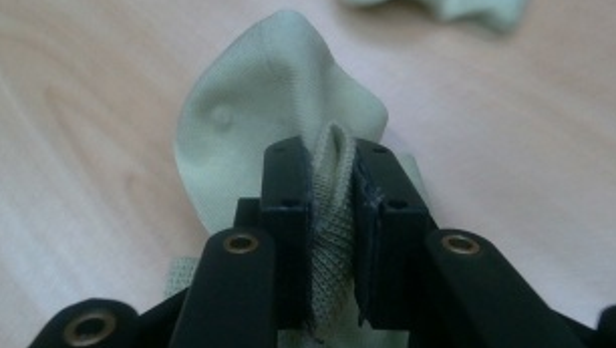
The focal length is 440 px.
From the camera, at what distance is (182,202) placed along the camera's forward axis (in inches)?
5.79

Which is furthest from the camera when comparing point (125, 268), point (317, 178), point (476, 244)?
point (125, 268)

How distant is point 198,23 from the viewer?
0.173m

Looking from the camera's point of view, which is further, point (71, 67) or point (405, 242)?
point (71, 67)

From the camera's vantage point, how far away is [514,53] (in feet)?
0.561

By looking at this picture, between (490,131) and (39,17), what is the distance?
0.184 metres

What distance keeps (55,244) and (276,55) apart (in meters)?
0.101

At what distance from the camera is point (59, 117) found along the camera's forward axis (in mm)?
156

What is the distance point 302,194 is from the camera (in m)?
0.080

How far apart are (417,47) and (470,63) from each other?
20mm

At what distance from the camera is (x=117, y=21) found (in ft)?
0.564

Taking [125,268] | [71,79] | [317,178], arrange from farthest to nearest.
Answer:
[71,79] → [125,268] → [317,178]

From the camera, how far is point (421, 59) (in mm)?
169

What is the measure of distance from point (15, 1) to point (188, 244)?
0.434ft

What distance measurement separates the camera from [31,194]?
0.146m

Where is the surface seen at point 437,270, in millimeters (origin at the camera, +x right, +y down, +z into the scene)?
(19, 14, 67)

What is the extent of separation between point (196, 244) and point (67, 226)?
0.147ft

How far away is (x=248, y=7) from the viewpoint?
176 mm

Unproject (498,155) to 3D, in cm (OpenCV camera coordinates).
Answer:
(6.6, -0.6, 15.6)

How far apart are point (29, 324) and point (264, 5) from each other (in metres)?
0.143

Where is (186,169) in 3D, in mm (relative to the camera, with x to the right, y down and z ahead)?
(-33, -1, 117)

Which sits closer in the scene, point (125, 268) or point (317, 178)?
point (317, 178)

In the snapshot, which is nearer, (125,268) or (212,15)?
(125,268)
